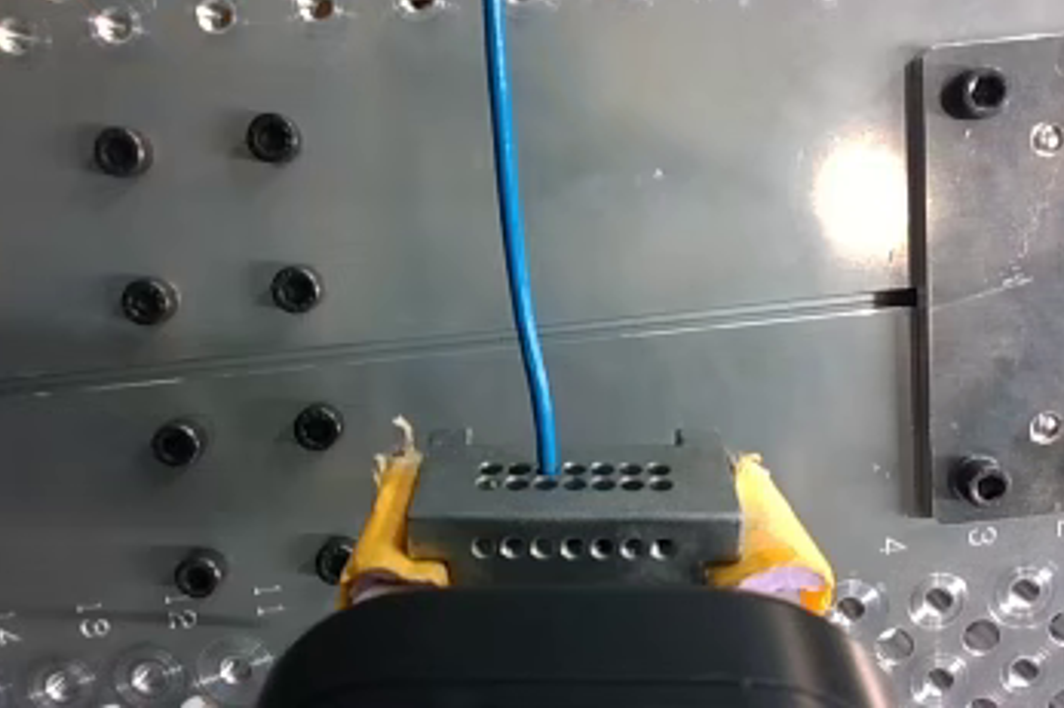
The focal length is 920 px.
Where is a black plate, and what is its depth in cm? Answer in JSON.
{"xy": [1037, 274], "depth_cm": 19.2}
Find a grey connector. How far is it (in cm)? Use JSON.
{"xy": [571, 488], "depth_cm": 11.8}
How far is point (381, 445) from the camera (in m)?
0.20
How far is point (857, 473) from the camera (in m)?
0.20
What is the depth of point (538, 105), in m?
0.19
